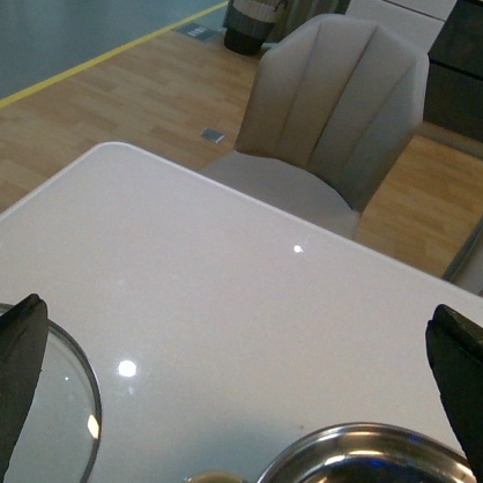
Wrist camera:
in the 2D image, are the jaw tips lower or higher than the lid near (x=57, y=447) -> higher
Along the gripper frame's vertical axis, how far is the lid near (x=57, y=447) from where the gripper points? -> down by 28.3 centimeters
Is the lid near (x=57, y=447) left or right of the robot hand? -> left
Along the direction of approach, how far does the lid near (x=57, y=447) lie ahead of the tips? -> about 15.5 centimeters
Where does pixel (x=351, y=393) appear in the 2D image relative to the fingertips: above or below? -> below
